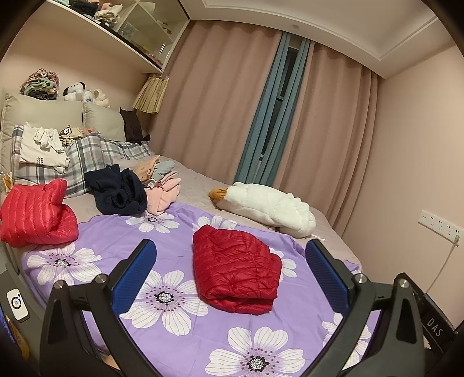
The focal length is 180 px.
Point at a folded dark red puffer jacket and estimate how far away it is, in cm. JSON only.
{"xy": [236, 268], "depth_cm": 46.9}
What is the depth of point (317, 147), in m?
1.413
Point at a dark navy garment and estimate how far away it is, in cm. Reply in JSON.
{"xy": [119, 191], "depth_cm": 64.3}
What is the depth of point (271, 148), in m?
1.474
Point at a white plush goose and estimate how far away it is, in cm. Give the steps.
Position in the image: (263, 204)
Opposite edges: (219, 187), (316, 224)
Size in pixels = sqrt((316 - 219)^2 + (224 - 187)^2) = 104 px
Real size: about 55.7 cm
Depth = focal length * real size / size in pixels = 180 * 55.7 / 104 = 96.4 cm
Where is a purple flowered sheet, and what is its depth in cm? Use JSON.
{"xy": [162, 232], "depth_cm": 66.7}
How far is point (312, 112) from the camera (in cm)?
136.7
